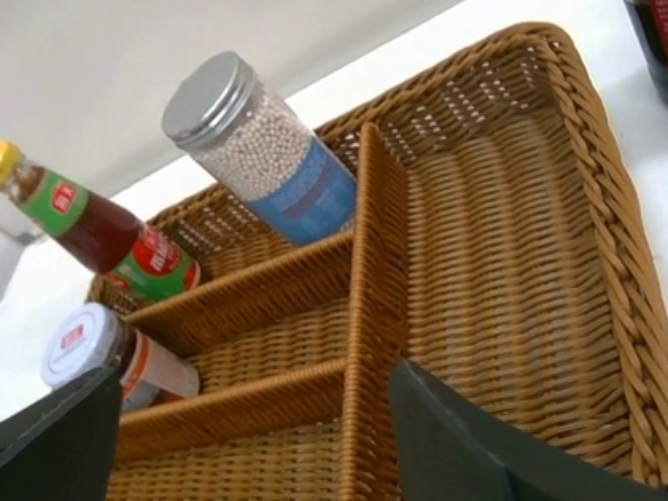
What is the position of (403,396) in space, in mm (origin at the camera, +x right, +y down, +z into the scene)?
(14, 31, 133)

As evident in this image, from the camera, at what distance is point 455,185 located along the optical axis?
1.313ft

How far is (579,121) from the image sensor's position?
304 millimetres

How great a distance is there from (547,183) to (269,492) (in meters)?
0.232

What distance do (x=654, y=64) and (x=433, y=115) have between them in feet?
0.402

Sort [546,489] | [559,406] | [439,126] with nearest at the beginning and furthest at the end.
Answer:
[546,489] < [559,406] < [439,126]

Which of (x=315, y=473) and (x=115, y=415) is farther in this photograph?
(x=315, y=473)

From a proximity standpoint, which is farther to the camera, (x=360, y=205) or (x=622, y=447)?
(x=360, y=205)

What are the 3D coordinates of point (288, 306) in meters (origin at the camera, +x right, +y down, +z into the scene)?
(-0.031, 0.037, 0.412)

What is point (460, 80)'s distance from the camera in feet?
1.272

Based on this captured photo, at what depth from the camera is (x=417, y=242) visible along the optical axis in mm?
388

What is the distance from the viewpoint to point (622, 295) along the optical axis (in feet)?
0.789

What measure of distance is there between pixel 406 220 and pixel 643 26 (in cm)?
15.7

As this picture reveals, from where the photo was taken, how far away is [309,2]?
59.3 centimetres

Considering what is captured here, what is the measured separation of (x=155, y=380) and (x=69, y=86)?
44.0 centimetres

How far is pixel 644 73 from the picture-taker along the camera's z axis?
0.379 m

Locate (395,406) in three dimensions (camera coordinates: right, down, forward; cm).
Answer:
(1.4, 3.5, 14.1)

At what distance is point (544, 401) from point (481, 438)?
209 millimetres

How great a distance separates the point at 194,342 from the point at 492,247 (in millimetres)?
225

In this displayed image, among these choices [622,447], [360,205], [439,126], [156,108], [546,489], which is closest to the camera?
[546,489]

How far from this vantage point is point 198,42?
0.635 meters

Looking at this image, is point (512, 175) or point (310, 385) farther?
point (512, 175)

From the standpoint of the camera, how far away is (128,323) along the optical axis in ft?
1.316
